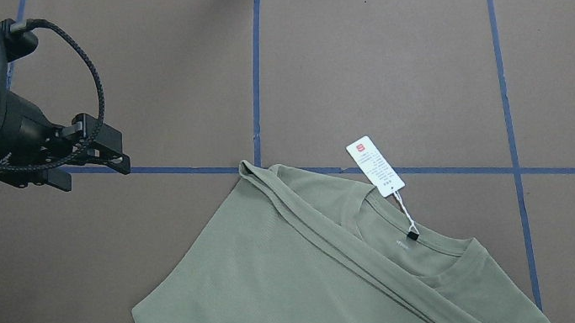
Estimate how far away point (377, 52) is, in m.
0.979
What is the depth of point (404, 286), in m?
0.828
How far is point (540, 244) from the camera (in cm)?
85.8
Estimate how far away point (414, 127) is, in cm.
93.0
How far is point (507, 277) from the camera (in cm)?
83.6
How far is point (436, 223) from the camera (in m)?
0.868
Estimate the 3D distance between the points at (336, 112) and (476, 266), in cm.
32.0
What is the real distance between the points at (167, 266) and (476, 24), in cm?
65.8
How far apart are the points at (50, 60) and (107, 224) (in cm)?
31.4
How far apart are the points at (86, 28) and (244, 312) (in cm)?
56.3
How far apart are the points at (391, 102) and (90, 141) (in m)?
0.535
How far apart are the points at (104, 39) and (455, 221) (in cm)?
64.0
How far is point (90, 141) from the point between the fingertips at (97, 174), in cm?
11.5
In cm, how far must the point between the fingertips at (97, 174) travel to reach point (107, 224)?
18.8
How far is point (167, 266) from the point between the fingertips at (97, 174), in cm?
20.4
